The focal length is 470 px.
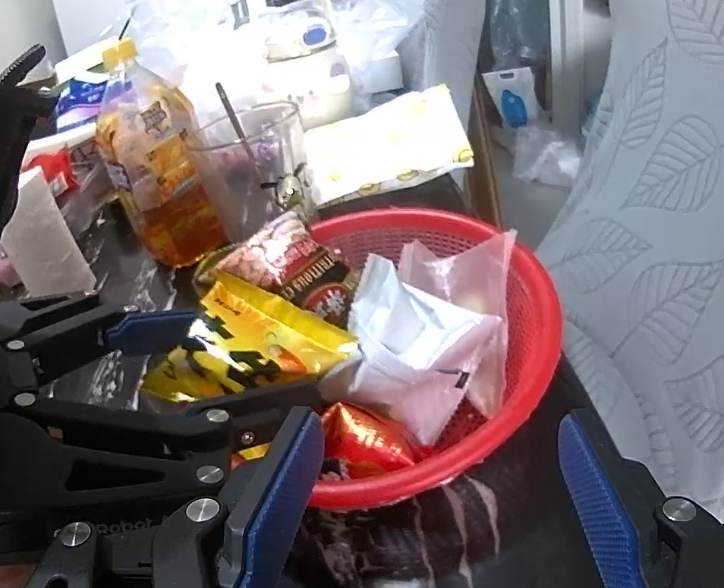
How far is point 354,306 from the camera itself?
206 mm

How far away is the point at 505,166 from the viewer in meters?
1.812

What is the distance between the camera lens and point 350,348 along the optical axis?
195 mm

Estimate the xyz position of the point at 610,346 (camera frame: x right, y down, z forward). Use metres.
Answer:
(0.264, 0.057, 0.448)

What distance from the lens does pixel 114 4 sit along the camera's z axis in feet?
2.634

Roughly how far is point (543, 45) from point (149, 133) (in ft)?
6.329

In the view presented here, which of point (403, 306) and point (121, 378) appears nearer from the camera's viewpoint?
point (403, 306)

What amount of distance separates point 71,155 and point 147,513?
562 millimetres

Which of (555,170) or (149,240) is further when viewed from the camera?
(555,170)

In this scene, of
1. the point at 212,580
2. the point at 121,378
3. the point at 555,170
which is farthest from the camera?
the point at 555,170

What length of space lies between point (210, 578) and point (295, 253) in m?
0.166

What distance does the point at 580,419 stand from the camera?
102mm

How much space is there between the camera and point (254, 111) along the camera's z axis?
0.351 meters

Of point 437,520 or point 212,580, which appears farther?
point 437,520

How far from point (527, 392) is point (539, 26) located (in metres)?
2.055

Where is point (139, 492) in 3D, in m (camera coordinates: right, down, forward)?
(-0.055, 0.046, 0.096)

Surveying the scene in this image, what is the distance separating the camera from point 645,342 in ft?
1.314

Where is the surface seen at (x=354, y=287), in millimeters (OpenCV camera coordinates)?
(-3, -3, 223)

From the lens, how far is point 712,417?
316 millimetres

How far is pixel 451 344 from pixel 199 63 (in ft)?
1.498

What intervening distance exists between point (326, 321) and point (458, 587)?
12.5cm

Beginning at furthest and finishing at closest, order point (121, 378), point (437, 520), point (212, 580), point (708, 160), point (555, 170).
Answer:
point (555, 170) > point (708, 160) > point (121, 378) > point (437, 520) > point (212, 580)

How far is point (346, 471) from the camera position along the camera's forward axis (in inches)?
6.75
